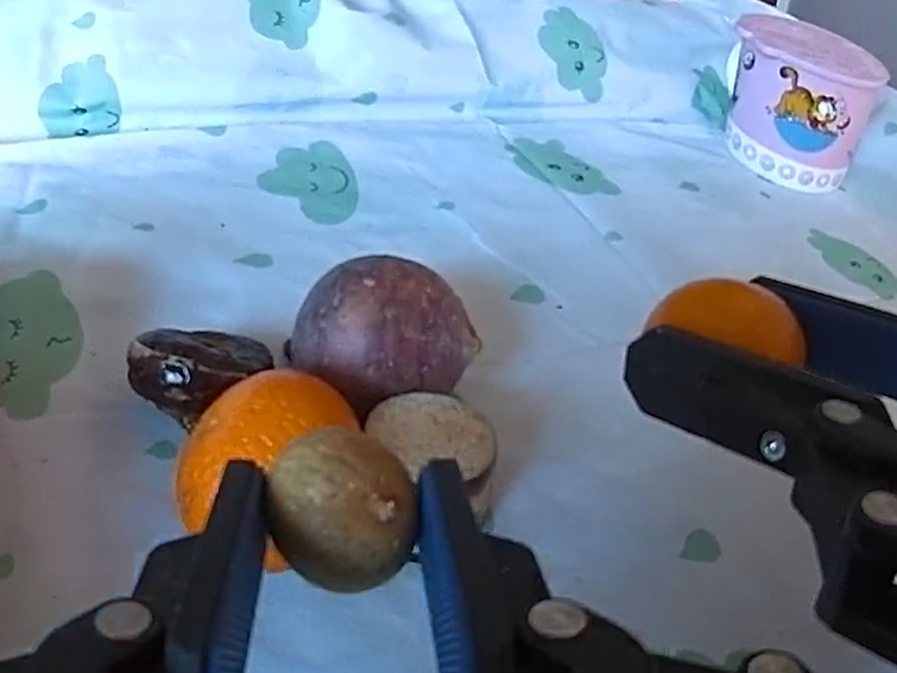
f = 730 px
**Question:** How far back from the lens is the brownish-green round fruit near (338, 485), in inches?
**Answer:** About 4.3 in from the camera.

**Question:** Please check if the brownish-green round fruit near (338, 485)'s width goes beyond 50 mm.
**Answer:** no

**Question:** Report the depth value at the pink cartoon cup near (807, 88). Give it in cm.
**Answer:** 33.4 cm from the camera.

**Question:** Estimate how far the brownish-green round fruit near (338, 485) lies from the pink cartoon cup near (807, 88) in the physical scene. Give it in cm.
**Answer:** Around 37.5 cm, point to point.

